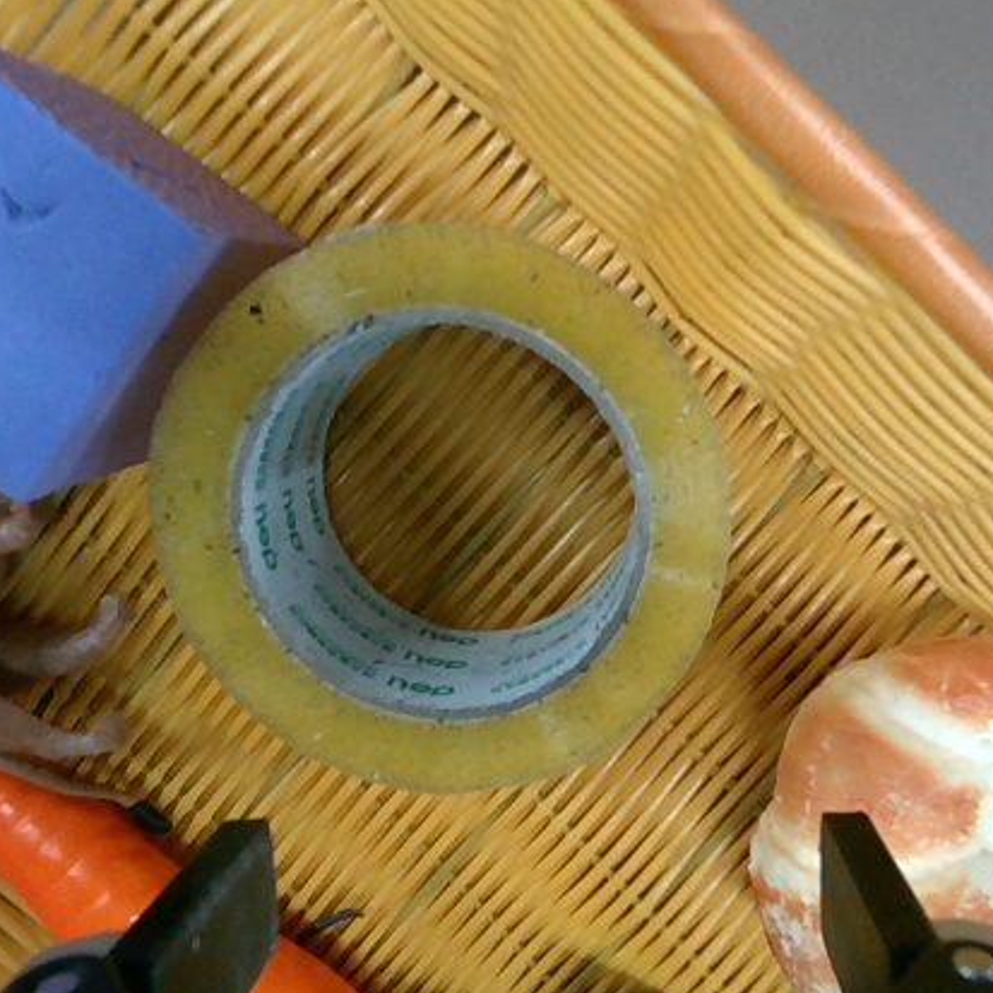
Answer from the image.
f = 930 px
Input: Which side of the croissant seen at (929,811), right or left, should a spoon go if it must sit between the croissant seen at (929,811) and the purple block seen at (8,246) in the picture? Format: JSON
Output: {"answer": "left"}
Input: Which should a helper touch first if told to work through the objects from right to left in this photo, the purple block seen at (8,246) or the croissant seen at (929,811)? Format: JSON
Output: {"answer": "the croissant"}
